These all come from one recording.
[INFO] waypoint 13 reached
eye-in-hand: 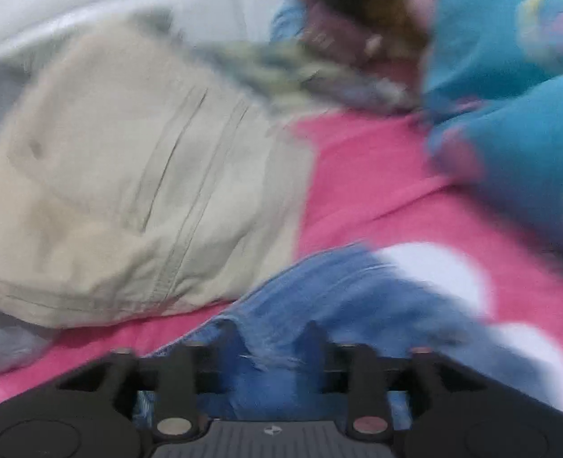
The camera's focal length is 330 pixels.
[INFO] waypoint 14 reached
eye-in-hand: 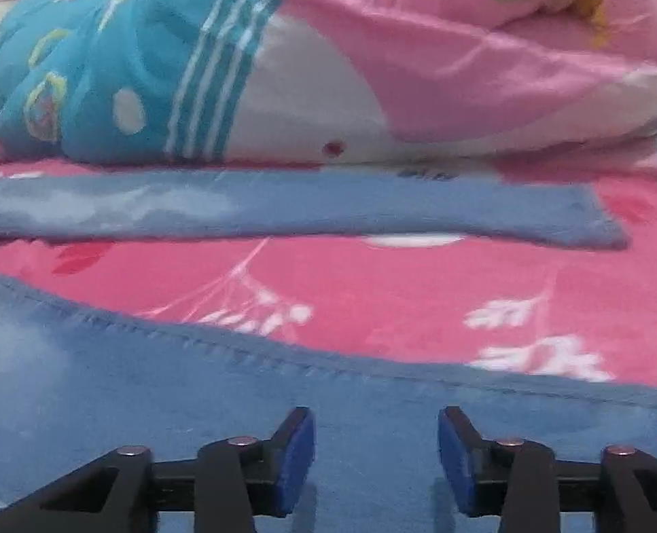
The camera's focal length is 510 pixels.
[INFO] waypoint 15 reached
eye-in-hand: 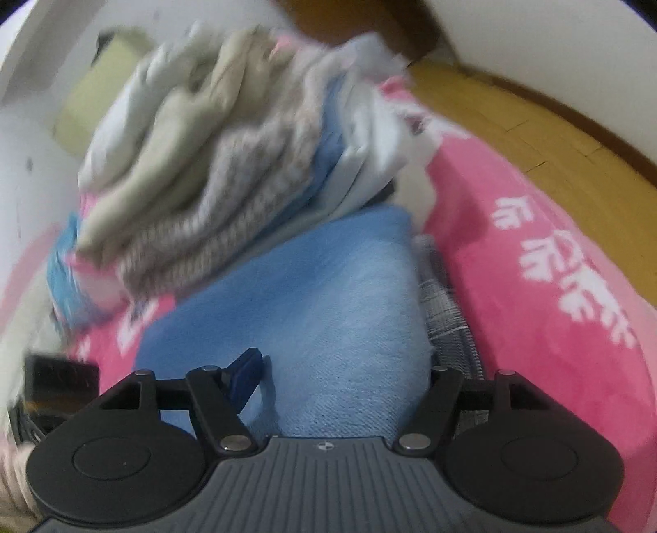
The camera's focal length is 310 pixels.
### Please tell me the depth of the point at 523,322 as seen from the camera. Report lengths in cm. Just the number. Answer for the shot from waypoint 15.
14.4

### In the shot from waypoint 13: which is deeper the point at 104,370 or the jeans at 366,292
jeans at 366,292

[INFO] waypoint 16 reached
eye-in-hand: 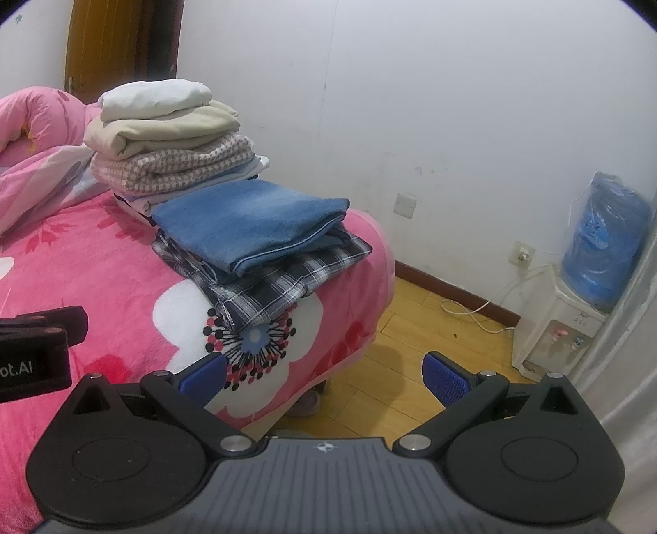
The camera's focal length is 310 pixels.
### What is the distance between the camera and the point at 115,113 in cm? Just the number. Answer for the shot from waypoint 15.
19.2

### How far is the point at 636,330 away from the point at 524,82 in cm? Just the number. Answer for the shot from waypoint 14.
31.4

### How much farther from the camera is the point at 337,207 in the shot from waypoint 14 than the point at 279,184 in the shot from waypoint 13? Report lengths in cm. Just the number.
18.6

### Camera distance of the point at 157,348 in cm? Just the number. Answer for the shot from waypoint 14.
25.7

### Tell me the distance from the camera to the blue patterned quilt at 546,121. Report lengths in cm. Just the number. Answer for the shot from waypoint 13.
16.6

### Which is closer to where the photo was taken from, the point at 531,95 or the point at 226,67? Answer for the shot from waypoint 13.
point at 531,95

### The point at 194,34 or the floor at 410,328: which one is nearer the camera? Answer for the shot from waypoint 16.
floor at 410,328

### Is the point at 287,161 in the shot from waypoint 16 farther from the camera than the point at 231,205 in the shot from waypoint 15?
yes

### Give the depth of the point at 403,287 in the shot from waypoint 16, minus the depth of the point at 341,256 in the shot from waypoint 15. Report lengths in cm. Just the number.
116.5

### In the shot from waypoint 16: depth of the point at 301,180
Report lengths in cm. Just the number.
144.0

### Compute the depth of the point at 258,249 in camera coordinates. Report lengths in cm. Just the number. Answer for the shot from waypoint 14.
39.0

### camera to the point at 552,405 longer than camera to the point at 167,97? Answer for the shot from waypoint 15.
no

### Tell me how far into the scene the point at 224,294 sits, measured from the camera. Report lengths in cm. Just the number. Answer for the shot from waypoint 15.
17.7

